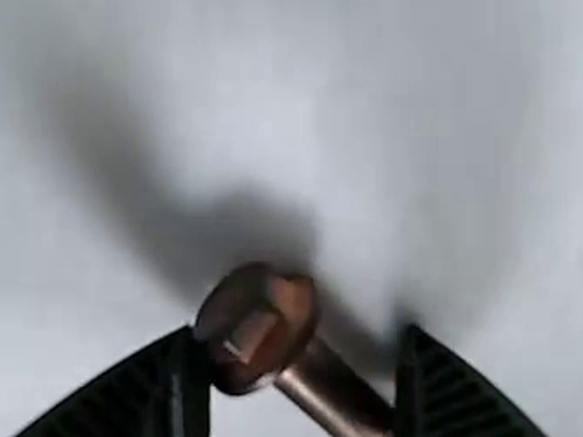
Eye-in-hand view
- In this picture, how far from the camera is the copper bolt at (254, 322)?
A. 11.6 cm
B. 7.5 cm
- A. 11.6 cm
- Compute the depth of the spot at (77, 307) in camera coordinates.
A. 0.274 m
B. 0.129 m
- B. 0.129 m
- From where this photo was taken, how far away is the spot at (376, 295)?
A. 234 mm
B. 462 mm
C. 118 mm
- C. 118 mm
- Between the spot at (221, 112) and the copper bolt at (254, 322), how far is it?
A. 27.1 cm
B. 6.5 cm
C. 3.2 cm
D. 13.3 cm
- C. 3.2 cm
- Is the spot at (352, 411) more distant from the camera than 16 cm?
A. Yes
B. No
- B. No
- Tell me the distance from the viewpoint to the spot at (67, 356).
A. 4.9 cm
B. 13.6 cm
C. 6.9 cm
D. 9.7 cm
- B. 13.6 cm
